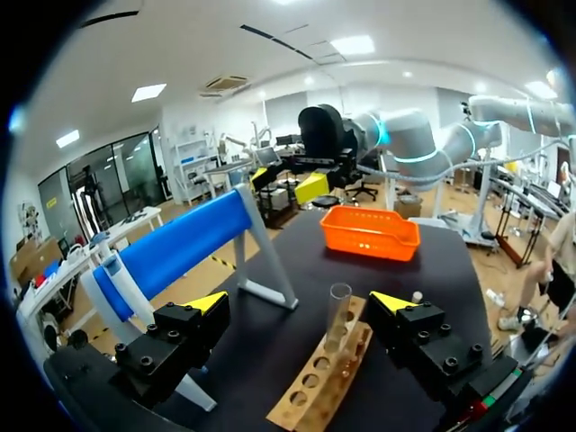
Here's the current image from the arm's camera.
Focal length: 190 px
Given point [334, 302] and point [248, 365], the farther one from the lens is point [248, 365].
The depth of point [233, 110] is 475 cm.
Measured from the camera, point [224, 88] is 330 cm away.
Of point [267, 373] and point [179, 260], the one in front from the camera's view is point [179, 260].
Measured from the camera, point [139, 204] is 401 cm away.
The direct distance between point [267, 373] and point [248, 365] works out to 4 cm.
